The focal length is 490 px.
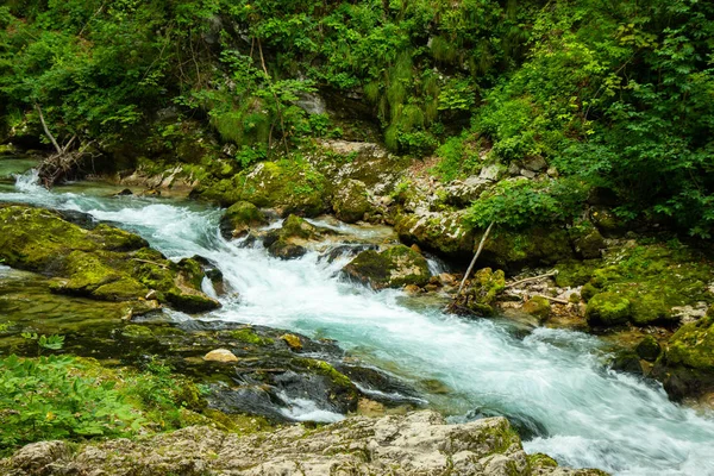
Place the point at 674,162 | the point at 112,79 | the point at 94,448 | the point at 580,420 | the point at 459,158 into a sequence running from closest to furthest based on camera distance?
the point at 94,448, the point at 580,420, the point at 674,162, the point at 459,158, the point at 112,79

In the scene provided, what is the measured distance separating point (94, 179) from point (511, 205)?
12.7 m

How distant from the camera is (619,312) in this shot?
310 inches

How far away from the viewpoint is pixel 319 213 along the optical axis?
43.3ft

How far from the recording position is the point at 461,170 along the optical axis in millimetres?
12867

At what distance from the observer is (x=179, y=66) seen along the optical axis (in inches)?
631

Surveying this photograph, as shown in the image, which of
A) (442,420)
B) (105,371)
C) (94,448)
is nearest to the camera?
(94,448)

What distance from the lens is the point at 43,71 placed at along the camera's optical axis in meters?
17.1

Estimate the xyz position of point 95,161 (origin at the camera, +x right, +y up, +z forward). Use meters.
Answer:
(-8.19, 2.41, 15.51)

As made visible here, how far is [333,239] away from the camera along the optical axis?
452 inches

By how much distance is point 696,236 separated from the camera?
888cm

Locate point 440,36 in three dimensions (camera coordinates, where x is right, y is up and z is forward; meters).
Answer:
(2.60, 6.24, 15.31)

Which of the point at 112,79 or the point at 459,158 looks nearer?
the point at 459,158

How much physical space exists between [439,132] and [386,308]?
7.51 metres

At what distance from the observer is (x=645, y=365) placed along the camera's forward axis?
22.5 feet

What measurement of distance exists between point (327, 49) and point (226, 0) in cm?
350

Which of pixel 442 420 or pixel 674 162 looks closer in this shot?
pixel 442 420

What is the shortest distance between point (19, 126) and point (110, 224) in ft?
29.0

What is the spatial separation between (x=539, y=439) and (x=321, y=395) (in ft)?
7.84

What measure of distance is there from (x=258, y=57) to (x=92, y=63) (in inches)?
212

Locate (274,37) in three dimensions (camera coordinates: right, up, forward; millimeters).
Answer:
(-2656, 6439, 15883)

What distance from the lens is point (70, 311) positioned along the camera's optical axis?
6.58 metres

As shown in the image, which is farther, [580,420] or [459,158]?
[459,158]
